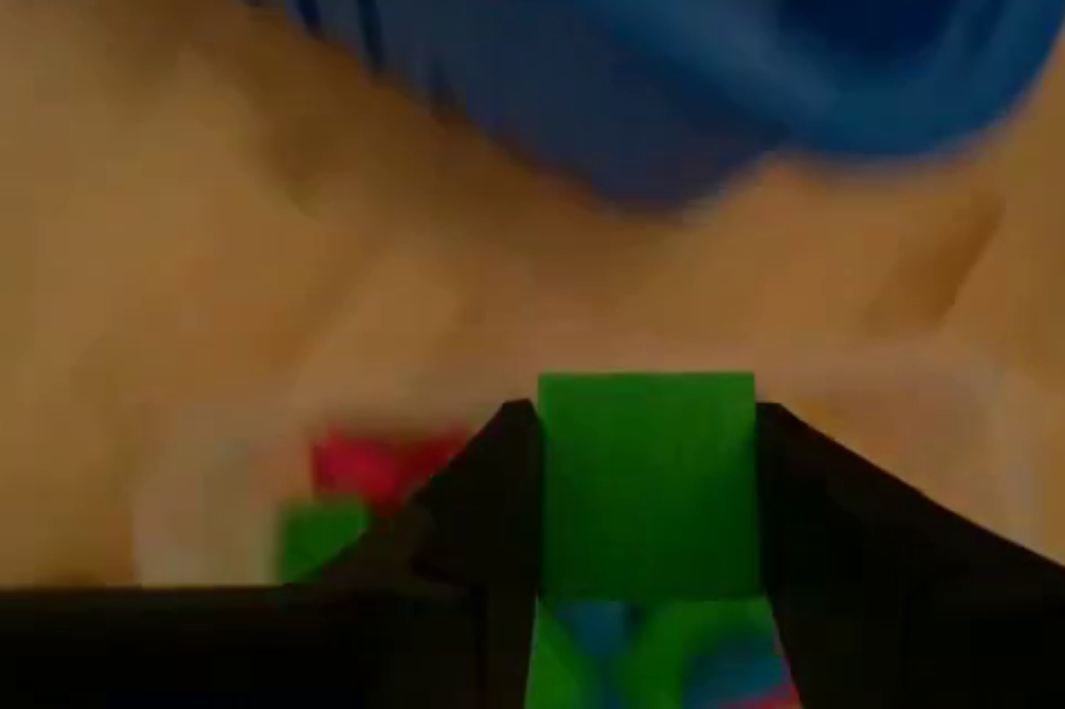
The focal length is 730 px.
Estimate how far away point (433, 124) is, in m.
0.352
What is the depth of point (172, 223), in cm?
33.0
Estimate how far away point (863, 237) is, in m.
0.382
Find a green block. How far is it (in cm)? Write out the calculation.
Position in the image: (651, 503)
Edge pixels: (646, 374), (652, 599)
Size in the image = sqrt((652 - 646)**2 + (599 - 374)**2) = 225 px
Physical size ~ 2.8 cm
Distance from the camera = focal length * physical size / size in the image = 730 * 2.8 / 225 = 9.1 cm
